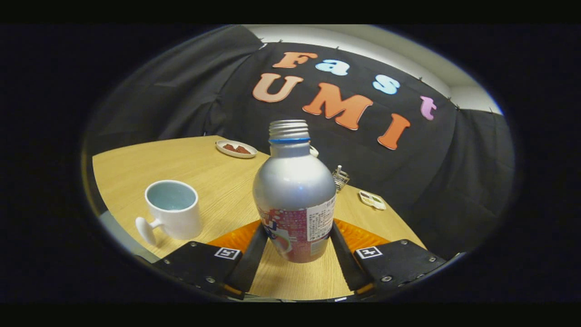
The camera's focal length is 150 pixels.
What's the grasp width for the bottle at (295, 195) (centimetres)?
6.4 cm
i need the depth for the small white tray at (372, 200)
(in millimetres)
711 mm
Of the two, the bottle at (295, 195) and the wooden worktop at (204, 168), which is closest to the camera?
the bottle
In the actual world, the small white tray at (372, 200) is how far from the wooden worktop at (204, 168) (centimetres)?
81.9 cm
